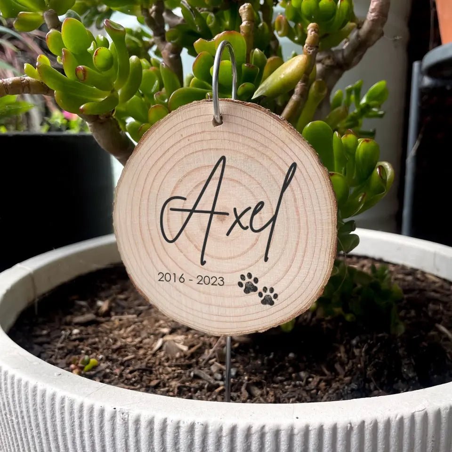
[INFO] the wooden slice sign near [227, 218] grasp width: 98 mm
[INFO] the wooden slice sign near [227, 218] camera range: 312 mm
[INFO] the metal stake near [217, 123] z-depth: 301 mm
[INFO] the green leaf with red tip near [68, 83] depth (from camera): 324 mm
